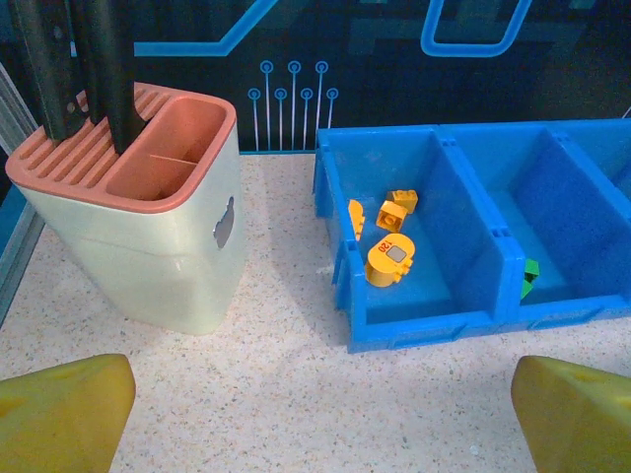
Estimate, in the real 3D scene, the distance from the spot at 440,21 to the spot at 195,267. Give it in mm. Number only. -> 432
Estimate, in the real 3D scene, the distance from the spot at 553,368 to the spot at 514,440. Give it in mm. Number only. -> 346
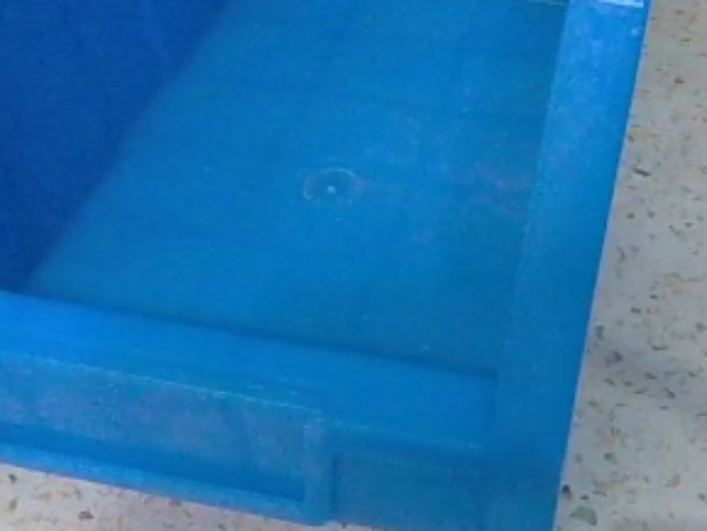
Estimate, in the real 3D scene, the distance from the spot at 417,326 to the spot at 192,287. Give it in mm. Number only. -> 58
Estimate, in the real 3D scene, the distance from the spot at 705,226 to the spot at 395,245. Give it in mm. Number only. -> 86
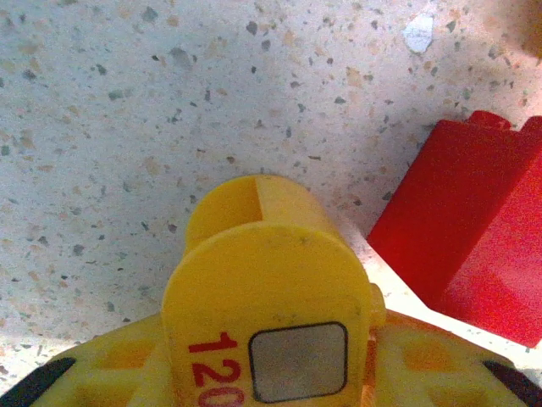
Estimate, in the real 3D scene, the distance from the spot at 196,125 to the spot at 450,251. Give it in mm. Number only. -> 62
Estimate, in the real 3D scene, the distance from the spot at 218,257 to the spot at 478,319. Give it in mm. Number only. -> 55
